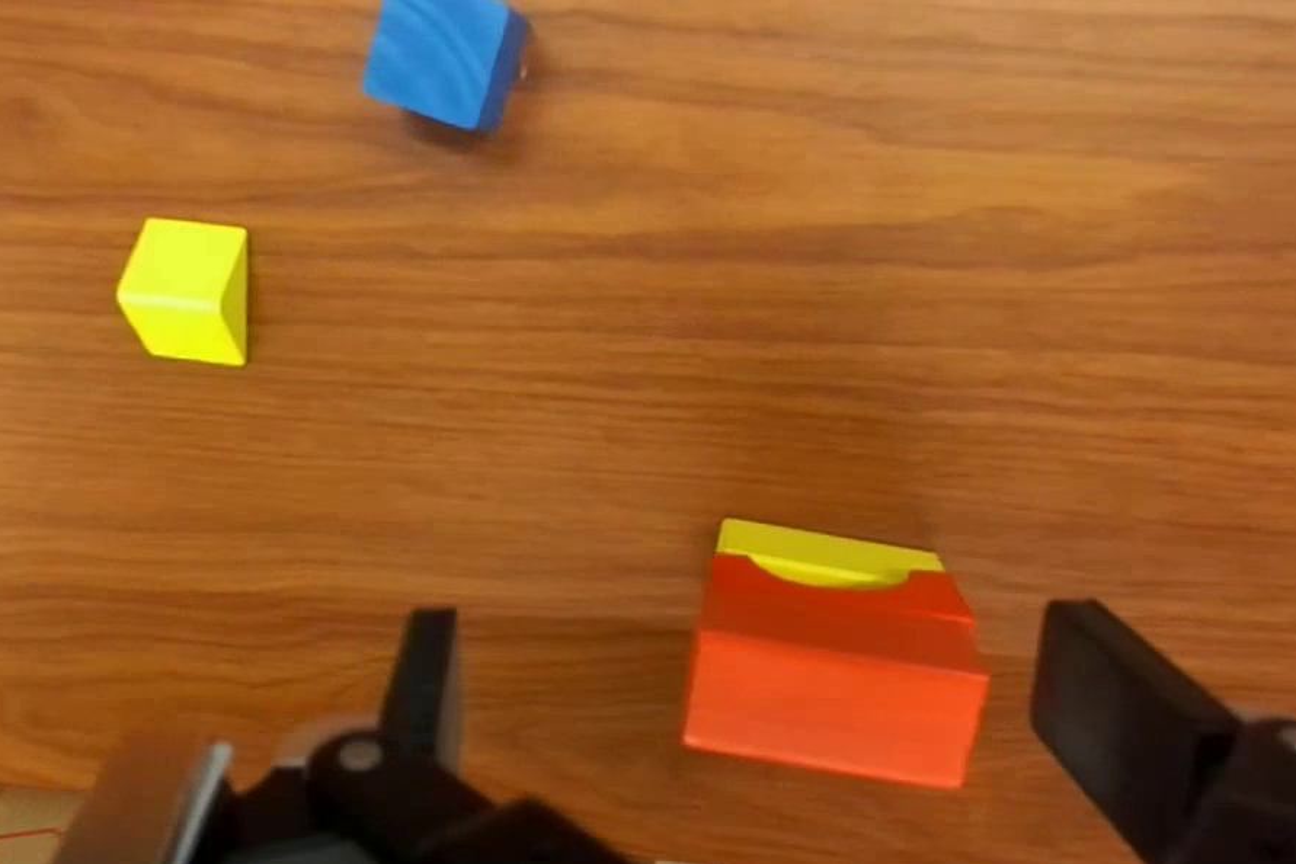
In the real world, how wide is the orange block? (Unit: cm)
6.3 centimeters
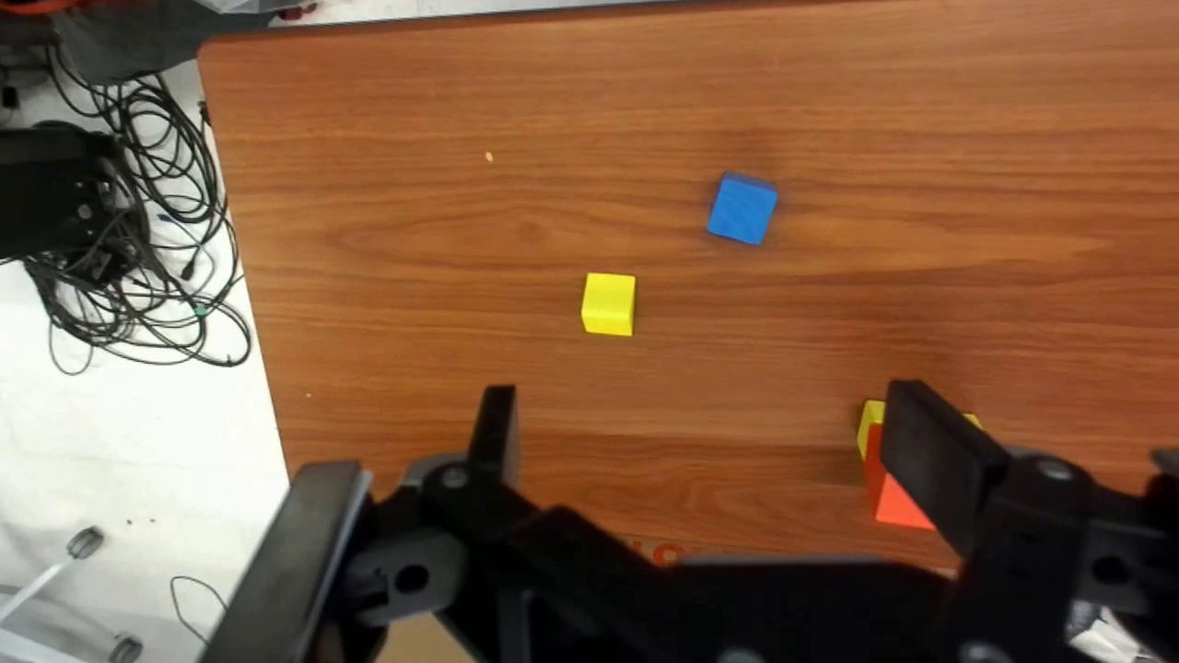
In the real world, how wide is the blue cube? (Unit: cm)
3.1 centimeters
